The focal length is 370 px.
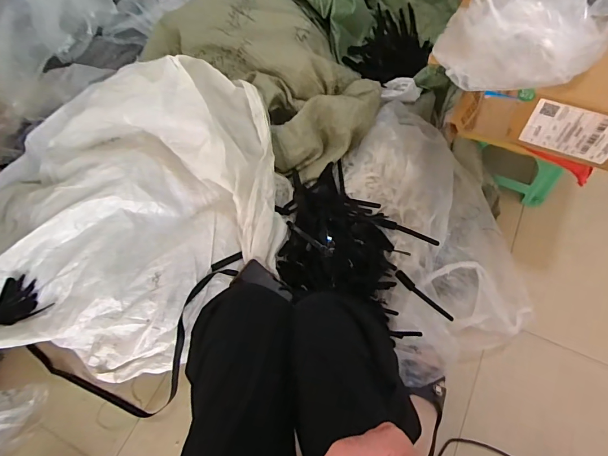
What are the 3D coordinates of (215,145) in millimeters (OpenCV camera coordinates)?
(-170, -160, 738)

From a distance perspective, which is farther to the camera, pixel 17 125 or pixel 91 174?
pixel 17 125

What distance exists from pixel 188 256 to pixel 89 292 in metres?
0.186

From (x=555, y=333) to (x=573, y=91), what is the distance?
494 millimetres

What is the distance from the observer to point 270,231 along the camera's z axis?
2.625 ft

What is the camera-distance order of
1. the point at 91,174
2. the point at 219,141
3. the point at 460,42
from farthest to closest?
the point at 91,174, the point at 219,141, the point at 460,42

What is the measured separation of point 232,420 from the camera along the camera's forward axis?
0.401 m

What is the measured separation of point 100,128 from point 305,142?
0.449 m

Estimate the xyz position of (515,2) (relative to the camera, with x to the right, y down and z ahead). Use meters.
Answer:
(0.334, -0.356, 0.567)

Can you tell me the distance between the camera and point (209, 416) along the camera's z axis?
0.422 metres

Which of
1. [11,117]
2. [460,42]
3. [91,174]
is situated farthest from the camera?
[11,117]

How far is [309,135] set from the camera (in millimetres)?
809

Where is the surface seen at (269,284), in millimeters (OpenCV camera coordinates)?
(-74, 123, 821)

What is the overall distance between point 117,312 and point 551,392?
34.60 inches

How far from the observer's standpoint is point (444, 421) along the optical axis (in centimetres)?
71.9

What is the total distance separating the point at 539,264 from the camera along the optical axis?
840 mm

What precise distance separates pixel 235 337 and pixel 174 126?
484mm

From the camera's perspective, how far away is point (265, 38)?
0.848 metres

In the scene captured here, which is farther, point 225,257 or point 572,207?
point 572,207

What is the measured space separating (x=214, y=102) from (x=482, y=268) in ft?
2.201

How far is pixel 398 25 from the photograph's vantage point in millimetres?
1147

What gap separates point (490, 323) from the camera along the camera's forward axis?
75.4 cm
